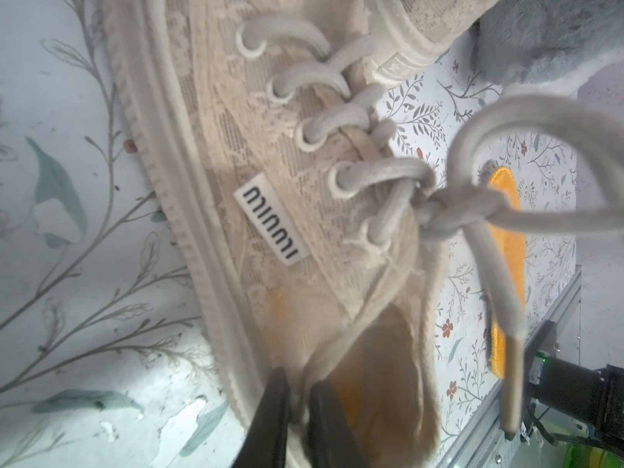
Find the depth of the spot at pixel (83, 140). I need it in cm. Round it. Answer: 9
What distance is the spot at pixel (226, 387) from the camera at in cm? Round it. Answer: 12
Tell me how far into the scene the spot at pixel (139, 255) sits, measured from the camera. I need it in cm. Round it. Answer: 10
